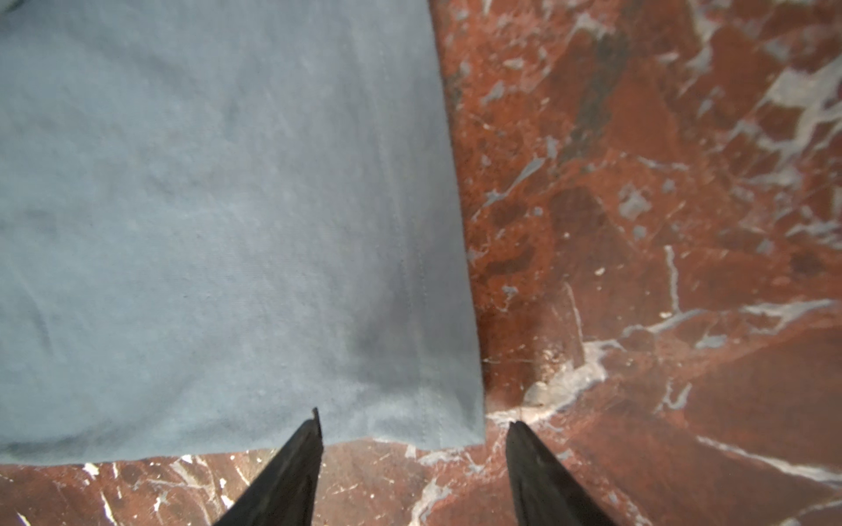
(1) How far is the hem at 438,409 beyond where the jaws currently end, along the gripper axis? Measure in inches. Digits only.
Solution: 0.5
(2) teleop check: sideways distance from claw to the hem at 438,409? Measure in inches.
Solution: right 0.4
